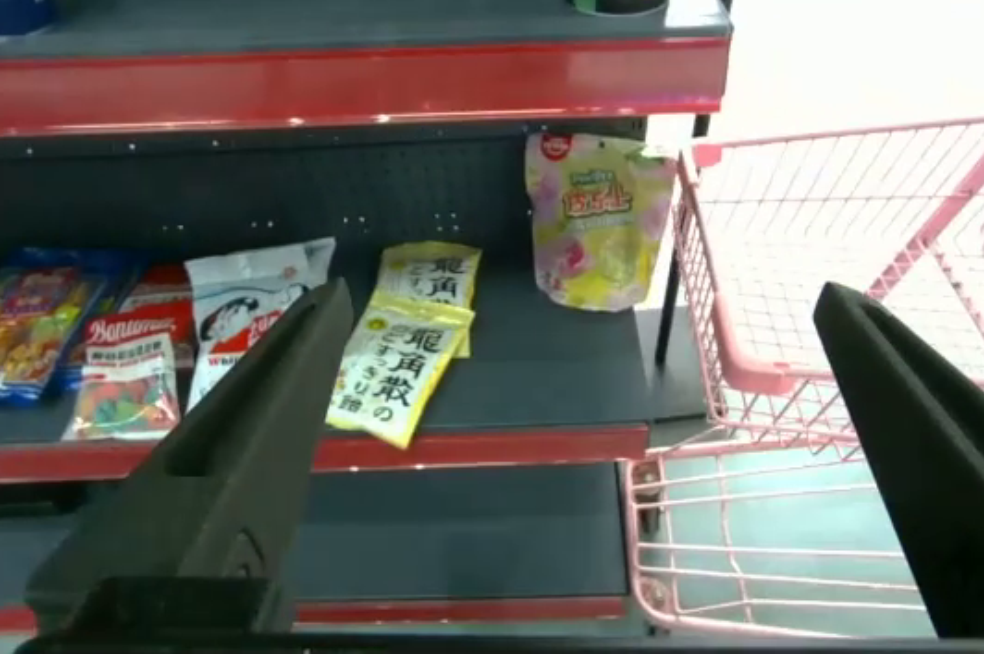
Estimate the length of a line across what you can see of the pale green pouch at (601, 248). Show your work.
True size ≈ 20.8 cm
Edges: (601, 135), (601, 311)
Apparent size = 311 - 135 = 176 px
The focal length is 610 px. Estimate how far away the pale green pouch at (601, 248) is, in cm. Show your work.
Depth = focal length × true size / apparent size = 610 × 20.8 / 176 = 72.1 cm
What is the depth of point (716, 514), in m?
1.051
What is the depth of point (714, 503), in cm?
106.2
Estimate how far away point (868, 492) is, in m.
1.067
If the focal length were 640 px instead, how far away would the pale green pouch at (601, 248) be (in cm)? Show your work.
Depth = focal length × true size / apparent size = 640 × 20.8 / 176 = 75.6 cm
